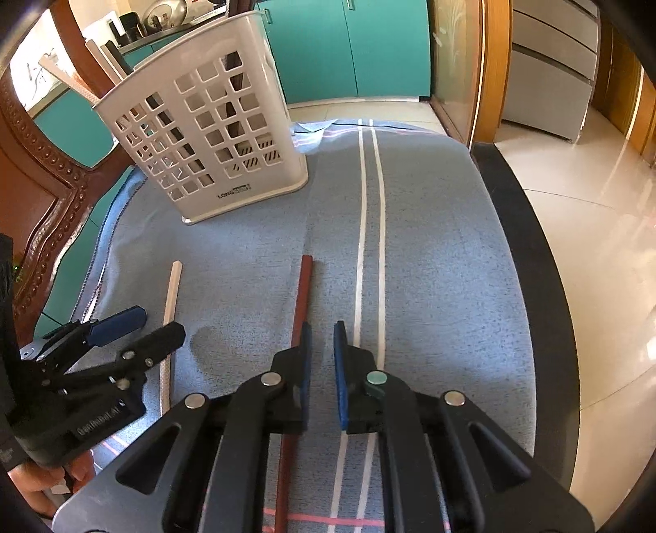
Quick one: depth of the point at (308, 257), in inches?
6.5

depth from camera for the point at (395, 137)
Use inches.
8.4

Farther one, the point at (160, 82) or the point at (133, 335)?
point at (133, 335)

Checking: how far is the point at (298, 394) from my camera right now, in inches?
3.0

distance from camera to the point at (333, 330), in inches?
5.3

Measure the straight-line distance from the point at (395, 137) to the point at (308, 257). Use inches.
5.9

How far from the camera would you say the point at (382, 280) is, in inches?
5.7

